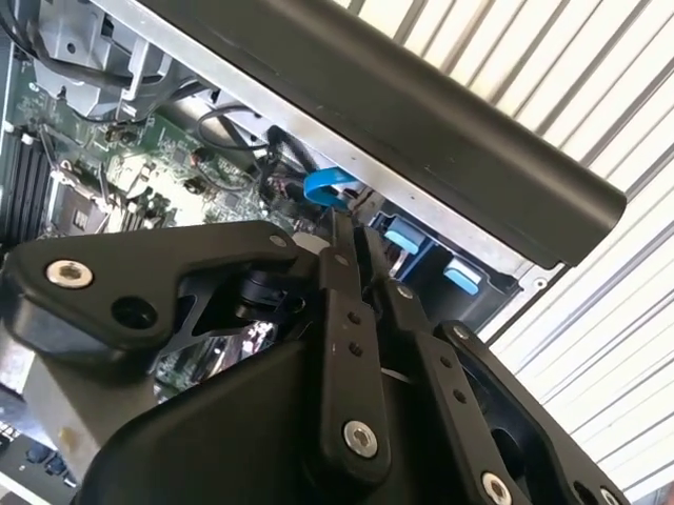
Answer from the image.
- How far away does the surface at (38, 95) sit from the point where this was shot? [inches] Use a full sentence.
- In this image, the depth of the surface at (38, 95) is roughly 14.8 in.
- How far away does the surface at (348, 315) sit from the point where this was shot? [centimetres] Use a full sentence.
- The surface at (348, 315) appears at a camera distance of 9.5 cm.
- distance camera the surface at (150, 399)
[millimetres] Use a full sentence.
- The z-distance from the camera to the surface at (150, 399) is 69 mm.
